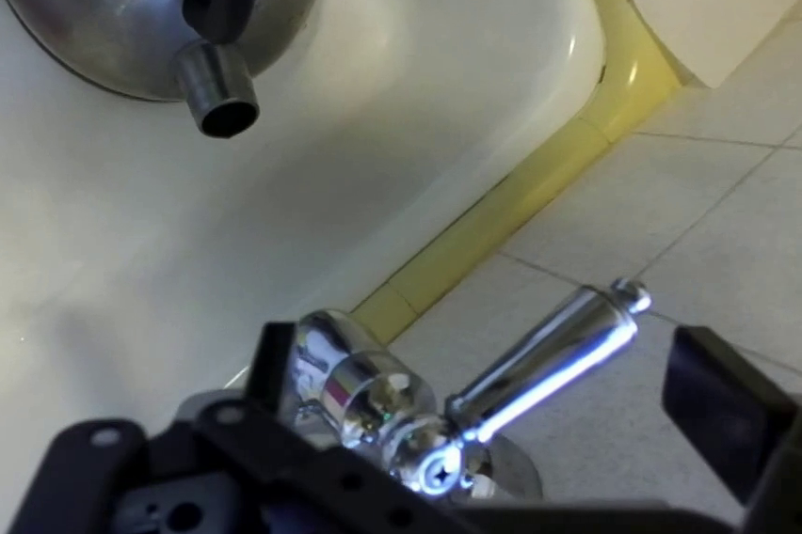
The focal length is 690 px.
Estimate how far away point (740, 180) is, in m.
0.326
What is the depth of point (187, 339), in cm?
50.2
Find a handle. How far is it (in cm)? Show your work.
Location: (589, 328)
Edges: (454, 422), (643, 288)
Size in pixels = √((643 − 454)² + (422 − 288)²) = 232 px
True size ≈ 6.3 cm
Depth = focal length × true size / size in pixels = 690 × 6.3 / 232 = 18.7 cm
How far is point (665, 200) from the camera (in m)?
0.347
